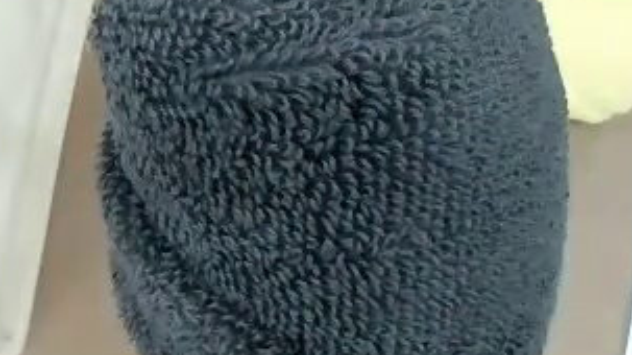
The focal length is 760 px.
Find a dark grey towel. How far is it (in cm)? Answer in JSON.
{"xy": [328, 237], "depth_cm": 8.2}
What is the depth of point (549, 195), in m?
0.093
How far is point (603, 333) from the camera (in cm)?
37.9
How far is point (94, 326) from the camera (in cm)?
38.4
